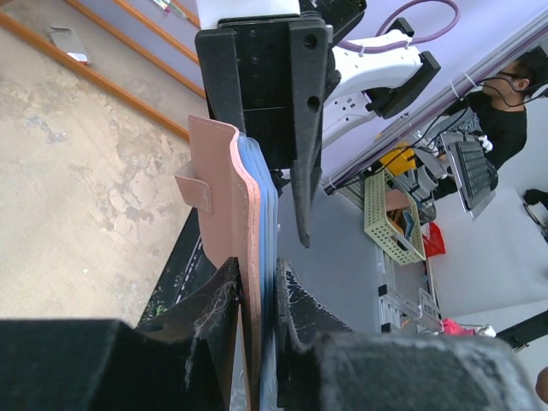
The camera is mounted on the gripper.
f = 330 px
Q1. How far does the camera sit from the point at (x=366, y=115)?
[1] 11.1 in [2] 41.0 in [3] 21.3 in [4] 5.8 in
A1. [3]

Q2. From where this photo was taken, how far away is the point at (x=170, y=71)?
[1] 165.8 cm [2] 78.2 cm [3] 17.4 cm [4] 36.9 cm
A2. [2]

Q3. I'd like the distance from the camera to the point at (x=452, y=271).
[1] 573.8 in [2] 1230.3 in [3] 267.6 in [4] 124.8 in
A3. [4]

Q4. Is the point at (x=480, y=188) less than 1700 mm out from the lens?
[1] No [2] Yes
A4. [2]

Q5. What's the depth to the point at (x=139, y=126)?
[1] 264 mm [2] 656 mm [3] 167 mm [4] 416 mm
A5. [2]

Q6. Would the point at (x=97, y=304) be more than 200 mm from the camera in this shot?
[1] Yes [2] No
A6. [1]

